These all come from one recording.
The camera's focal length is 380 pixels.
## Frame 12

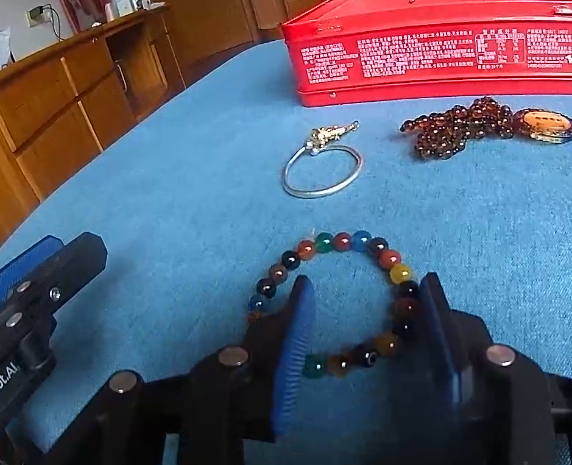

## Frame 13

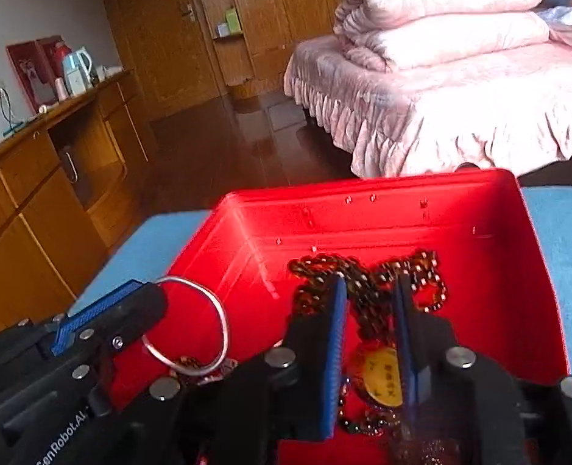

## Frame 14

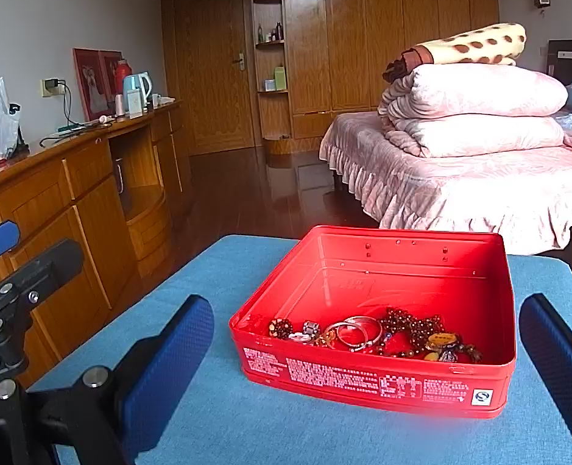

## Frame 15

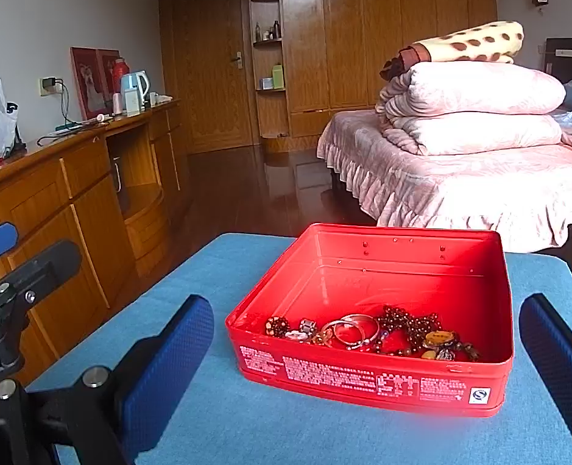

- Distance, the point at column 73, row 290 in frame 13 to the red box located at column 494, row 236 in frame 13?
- approx. 125.3 centimetres
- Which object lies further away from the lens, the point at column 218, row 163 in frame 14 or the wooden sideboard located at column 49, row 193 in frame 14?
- the point at column 218, row 163 in frame 14
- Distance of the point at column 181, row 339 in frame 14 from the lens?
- approx. 9.8 centimetres
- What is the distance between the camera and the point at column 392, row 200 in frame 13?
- approx. 29.0 centimetres
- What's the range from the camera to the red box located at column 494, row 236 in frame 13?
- approx. 26.9 centimetres
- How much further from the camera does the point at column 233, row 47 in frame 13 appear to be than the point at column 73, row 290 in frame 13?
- approx. 207.8 centimetres
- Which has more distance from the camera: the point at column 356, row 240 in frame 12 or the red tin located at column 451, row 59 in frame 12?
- the red tin located at column 451, row 59 in frame 12
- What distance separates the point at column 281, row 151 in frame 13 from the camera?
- approx. 210.1 centimetres
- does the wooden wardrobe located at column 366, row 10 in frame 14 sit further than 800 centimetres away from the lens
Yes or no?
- no
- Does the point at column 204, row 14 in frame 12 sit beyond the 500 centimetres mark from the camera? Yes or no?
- no
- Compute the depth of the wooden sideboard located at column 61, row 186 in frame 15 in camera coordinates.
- approx. 104.2 centimetres
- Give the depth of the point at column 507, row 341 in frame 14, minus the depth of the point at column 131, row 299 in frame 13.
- 11.3 centimetres
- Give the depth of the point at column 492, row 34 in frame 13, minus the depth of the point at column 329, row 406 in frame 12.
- 78.3 centimetres
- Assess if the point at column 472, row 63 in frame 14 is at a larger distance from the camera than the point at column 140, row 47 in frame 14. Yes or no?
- no
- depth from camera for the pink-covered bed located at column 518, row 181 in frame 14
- approx. 94.9 centimetres
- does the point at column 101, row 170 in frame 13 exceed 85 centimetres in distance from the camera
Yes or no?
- yes
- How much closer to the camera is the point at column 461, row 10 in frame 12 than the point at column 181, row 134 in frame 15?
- 247.5 centimetres
